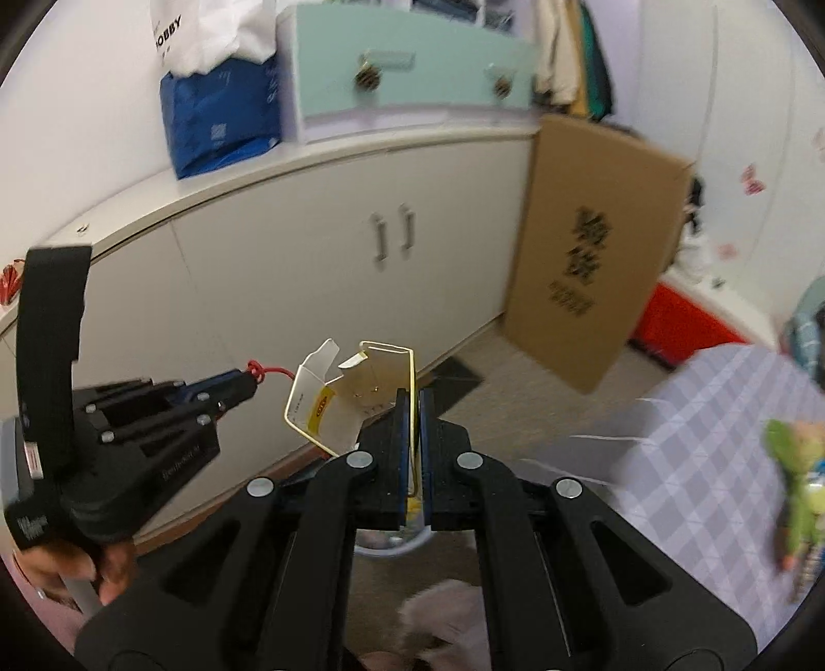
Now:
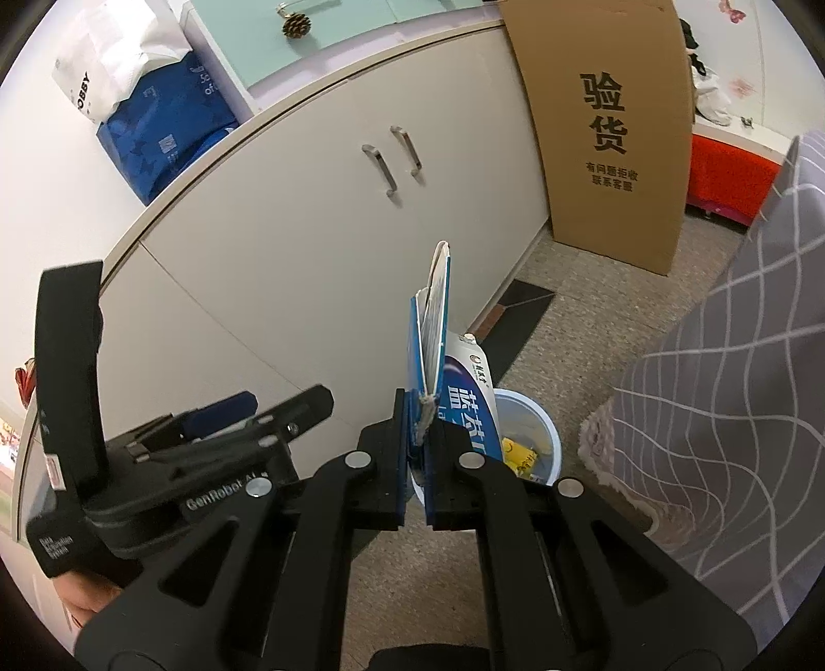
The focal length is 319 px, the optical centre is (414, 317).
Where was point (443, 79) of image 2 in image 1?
[462, 174]
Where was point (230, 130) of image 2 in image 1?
[272, 145]
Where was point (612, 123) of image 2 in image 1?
[589, 256]
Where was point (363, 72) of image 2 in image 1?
[400, 150]
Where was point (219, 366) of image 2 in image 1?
[191, 348]
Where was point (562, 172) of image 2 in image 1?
[528, 281]
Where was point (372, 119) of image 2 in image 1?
[389, 193]
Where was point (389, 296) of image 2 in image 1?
[344, 340]
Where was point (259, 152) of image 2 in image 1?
[292, 188]
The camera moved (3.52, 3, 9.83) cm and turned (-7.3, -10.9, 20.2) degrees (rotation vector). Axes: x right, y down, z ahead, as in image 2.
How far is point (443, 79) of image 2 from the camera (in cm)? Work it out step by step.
Same point in image 1: (462, 174)
Lens distortion: too large to triangulate
Depth ≈ 49.5 cm
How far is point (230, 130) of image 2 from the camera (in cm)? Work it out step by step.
Same point in image 1: (272, 145)
Lens distortion: too large to triangulate
Depth ≈ 42.3 cm
